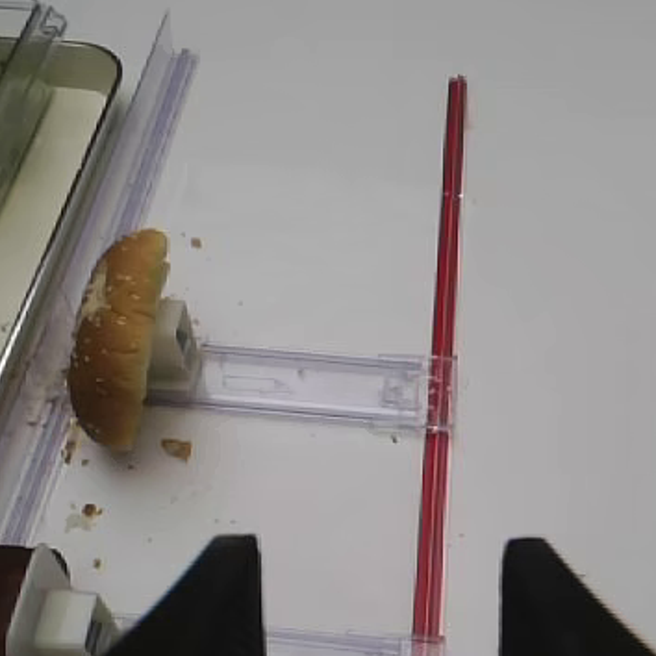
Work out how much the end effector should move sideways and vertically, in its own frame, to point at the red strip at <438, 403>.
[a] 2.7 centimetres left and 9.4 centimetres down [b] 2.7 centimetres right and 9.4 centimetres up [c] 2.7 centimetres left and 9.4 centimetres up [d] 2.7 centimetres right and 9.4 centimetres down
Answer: [d] 2.7 centimetres right and 9.4 centimetres down
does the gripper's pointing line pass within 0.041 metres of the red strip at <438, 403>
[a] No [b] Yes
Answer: [a] No
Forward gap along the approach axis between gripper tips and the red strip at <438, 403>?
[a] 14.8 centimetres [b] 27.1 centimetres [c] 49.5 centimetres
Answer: [b] 27.1 centimetres
